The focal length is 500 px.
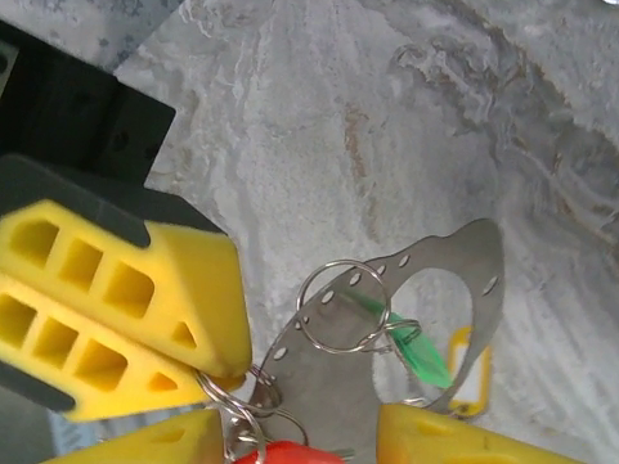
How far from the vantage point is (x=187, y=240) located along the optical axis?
11.4cm

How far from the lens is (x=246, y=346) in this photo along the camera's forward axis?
0.121 metres

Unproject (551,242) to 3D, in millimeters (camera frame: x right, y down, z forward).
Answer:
(135, 6, 284)

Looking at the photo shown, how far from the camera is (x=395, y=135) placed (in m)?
0.363

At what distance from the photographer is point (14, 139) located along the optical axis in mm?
138

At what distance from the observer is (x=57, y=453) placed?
0.395m

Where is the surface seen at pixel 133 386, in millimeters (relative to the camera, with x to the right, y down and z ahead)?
(-40, 35, 112)

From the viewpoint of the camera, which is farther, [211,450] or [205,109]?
[205,109]

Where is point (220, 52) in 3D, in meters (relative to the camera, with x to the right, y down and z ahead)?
(-0.090, -0.182, 0.508)

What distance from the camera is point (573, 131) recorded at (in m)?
0.303

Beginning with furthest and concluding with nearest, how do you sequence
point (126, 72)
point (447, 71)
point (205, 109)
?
point (126, 72) > point (205, 109) > point (447, 71)

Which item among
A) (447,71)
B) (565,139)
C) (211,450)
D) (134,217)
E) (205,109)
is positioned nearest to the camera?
(211,450)

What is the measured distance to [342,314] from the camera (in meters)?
0.138

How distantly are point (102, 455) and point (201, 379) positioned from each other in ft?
0.131

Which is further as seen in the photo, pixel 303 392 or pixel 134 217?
pixel 303 392

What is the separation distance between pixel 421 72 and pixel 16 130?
0.303 meters

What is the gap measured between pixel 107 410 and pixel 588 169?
28.2cm

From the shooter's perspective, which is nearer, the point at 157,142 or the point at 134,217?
the point at 134,217

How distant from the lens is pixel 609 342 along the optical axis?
0.824 feet

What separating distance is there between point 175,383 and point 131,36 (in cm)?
60.8

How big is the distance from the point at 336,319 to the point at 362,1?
37.5 cm

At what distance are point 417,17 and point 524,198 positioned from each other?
0.603 ft

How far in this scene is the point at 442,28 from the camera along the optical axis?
0.382 meters
